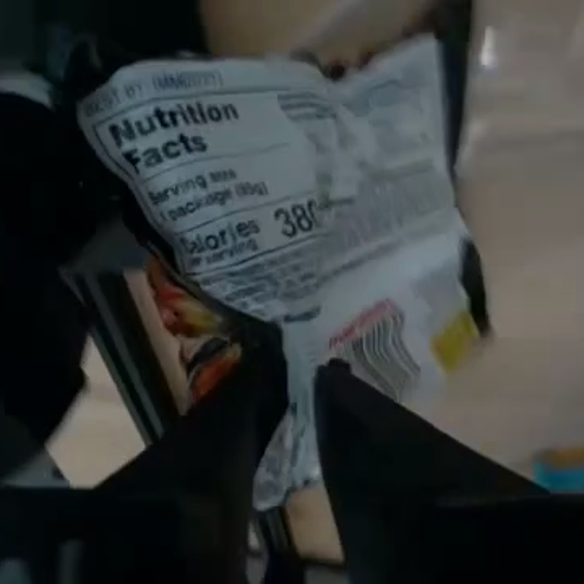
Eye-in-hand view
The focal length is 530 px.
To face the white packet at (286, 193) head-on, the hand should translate 0.001 m left and 0.038 m up.
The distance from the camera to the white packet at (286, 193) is 0.108 m.
